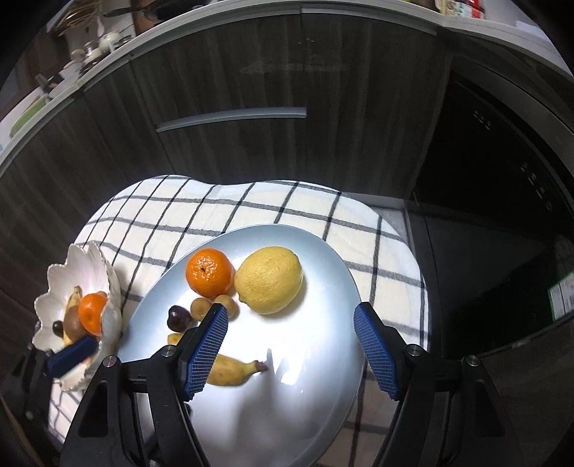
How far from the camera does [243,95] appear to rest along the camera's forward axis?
0.557 m

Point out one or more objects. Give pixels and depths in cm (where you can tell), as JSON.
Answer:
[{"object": "dark plum", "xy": [178, 318], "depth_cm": 18.3}, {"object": "dark appliance", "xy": [502, 172]}, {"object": "checked white cloth", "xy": [215, 216], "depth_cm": 28.4}, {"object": "lemon", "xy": [270, 278], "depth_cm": 17.1}, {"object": "metal handle", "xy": [230, 119], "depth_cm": 63.1}, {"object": "pale blue plate", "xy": [323, 287], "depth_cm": 20.8}]

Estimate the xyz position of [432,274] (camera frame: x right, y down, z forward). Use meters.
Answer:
(0.406, 0.077, 0.537)

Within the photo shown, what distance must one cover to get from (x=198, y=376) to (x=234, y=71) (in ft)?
2.351

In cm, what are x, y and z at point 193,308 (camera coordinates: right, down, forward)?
(-9.4, 5.8, 19.4)

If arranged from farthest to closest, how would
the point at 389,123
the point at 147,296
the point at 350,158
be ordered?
the point at 350,158 > the point at 389,123 > the point at 147,296

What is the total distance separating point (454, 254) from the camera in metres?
0.424

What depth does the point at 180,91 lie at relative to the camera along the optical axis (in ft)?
1.763

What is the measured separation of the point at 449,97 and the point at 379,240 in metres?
0.512

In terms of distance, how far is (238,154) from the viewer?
0.758m

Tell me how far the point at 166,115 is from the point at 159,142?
0.473 ft

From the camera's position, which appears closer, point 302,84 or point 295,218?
point 295,218

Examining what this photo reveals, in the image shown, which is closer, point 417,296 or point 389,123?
point 417,296

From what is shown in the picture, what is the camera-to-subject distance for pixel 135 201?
12.82 inches

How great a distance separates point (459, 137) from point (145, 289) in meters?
0.685

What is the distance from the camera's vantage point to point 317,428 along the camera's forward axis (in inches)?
5.32

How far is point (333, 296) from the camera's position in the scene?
20.0 centimetres

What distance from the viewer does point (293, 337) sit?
0.627 feet
